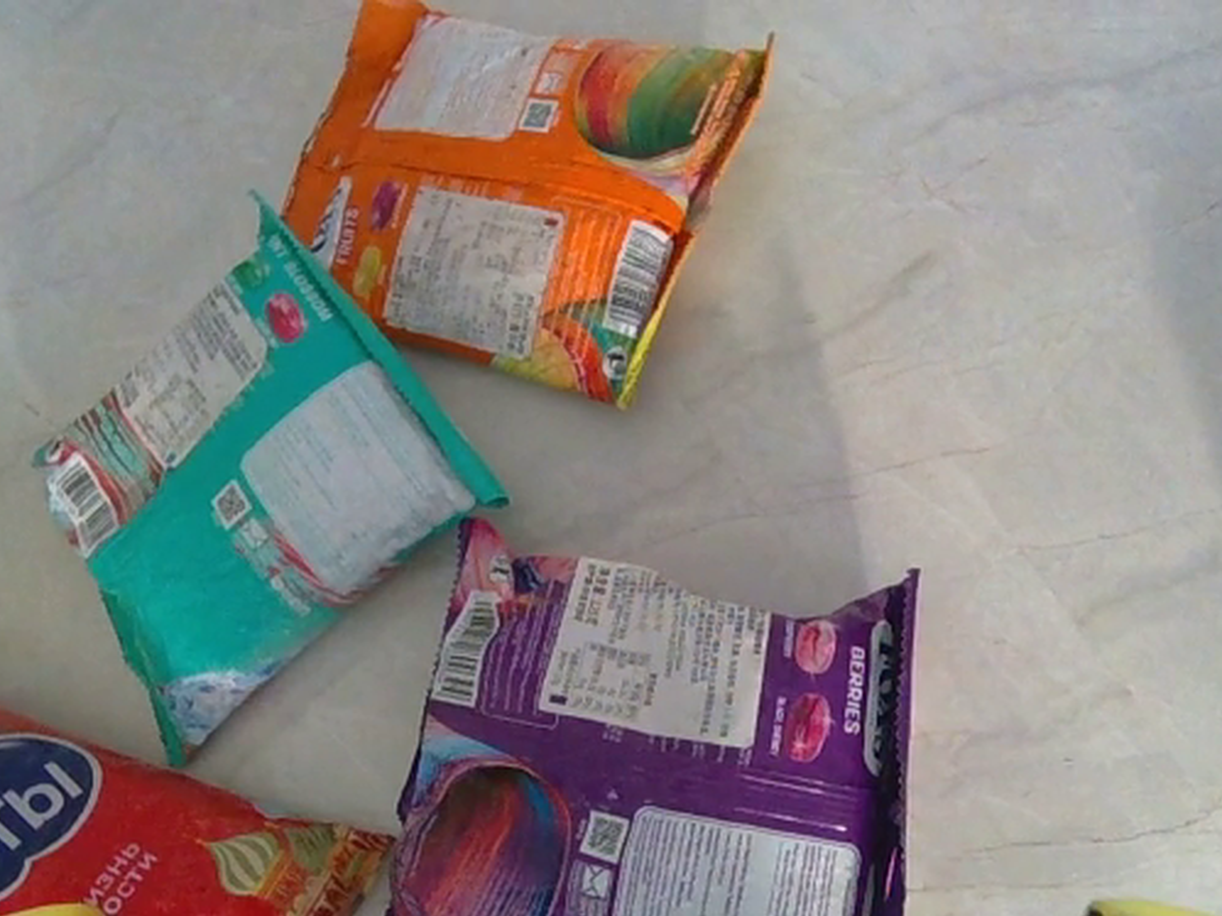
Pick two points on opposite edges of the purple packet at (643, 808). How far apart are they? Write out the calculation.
Physical size: about 14.1 cm
Edge pixels: (408, 781), (904, 840)
Size in the image = sqrt((904 - 408)^2 + (840 - 781)^2) = 499 px
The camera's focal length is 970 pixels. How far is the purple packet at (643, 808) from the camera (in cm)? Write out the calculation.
Depth = focal length * physical size / size in the image = 970 * 14.1 / 499 = 27.4 cm
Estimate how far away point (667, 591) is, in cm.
27.4
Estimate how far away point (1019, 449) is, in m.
0.29
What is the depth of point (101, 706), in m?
0.35
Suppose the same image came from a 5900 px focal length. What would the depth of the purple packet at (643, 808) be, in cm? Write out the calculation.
Depth = focal length * physical size / size in the image = 5900 * 14.1 / 499 = 166.7 cm
